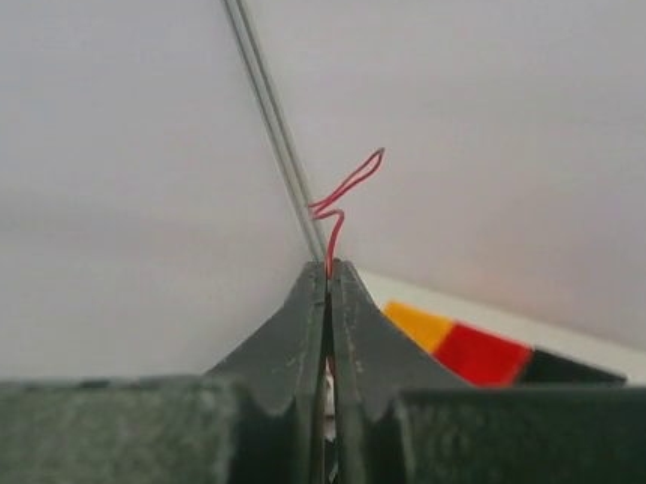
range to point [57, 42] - 74.3 centimeters.
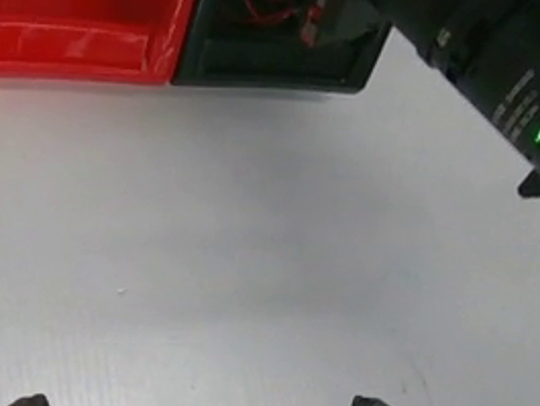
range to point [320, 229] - 46.0 centimeters.
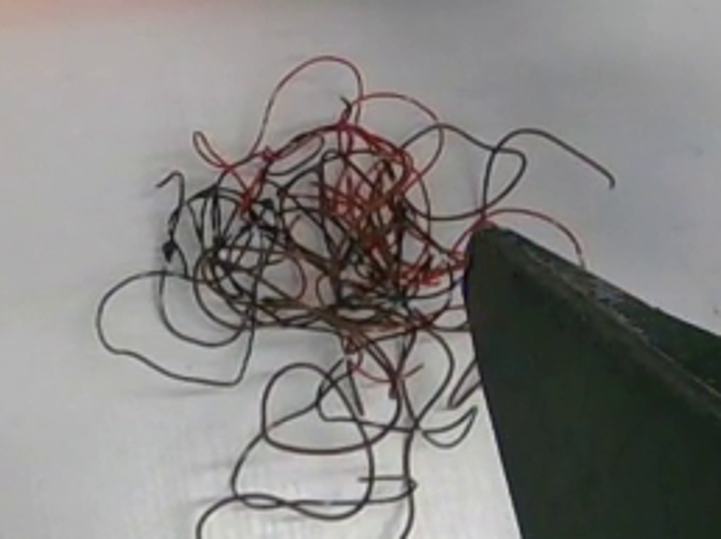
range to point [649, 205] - 48.5 centimeters.
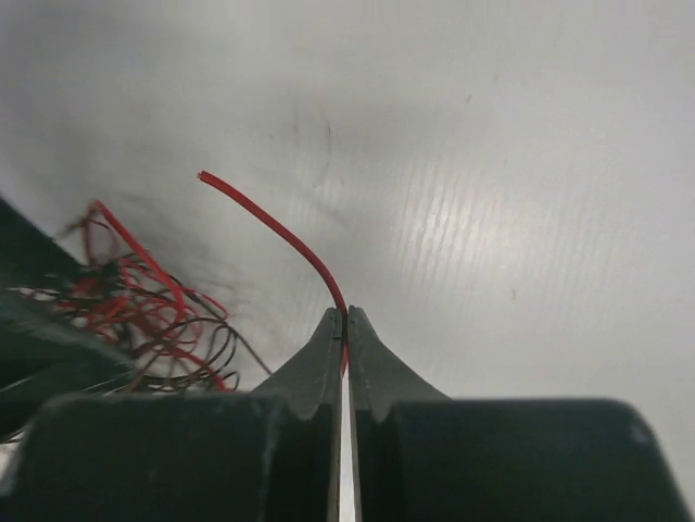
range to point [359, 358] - 9.6 centimeters.
